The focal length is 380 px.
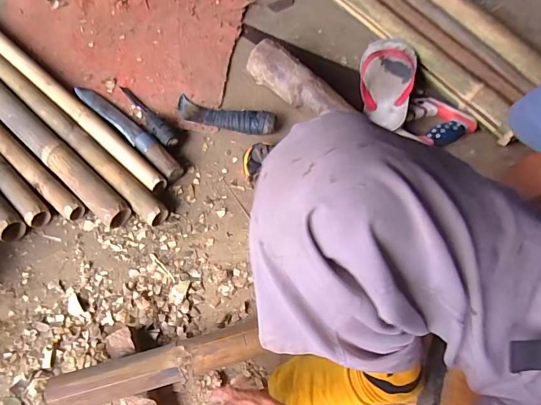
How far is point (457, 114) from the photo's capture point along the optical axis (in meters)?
0.764

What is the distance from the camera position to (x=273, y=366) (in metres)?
0.556

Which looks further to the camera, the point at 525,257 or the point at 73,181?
the point at 73,181

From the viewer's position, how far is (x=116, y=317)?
558 mm

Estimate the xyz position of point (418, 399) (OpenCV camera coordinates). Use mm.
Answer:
(195, 269, 521)

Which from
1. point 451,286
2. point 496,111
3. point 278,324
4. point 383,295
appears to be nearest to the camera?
point 383,295

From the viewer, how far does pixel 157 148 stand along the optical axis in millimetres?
680

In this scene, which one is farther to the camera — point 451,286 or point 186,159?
point 186,159

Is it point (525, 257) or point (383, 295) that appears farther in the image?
point (525, 257)

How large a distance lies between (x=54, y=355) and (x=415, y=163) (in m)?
0.567

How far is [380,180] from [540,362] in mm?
223

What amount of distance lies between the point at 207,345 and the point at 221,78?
54.6cm

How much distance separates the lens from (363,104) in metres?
0.753

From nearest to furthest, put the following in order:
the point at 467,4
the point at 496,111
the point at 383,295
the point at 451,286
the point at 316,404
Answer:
the point at 383,295 → the point at 451,286 → the point at 316,404 → the point at 496,111 → the point at 467,4

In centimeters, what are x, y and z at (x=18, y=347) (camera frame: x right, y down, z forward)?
(-40.1, 23.0, 52.1)

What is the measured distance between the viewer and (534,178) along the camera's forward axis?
0.428 metres

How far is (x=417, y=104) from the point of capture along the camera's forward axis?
77.1 cm

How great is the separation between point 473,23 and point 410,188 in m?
0.743

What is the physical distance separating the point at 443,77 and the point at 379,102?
0.126 metres

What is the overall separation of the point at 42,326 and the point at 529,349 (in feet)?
2.005

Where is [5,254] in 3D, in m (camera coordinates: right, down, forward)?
(-0.470, 0.090, 0.595)

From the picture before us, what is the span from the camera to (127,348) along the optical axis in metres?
0.507

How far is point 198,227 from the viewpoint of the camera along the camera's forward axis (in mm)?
654
